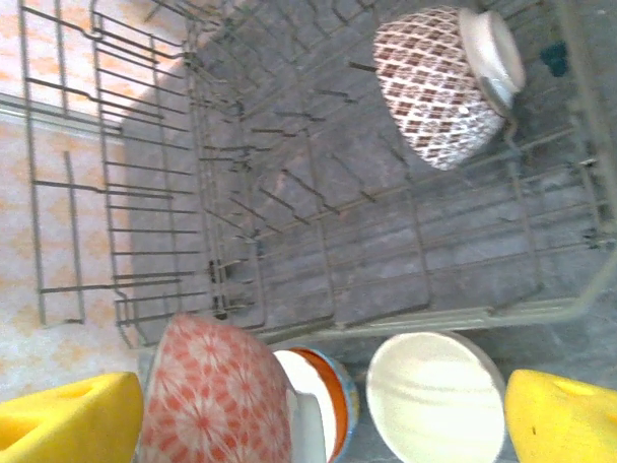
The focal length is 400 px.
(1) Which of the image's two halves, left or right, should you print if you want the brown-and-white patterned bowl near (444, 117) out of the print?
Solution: left
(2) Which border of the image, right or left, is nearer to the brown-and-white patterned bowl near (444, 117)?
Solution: right
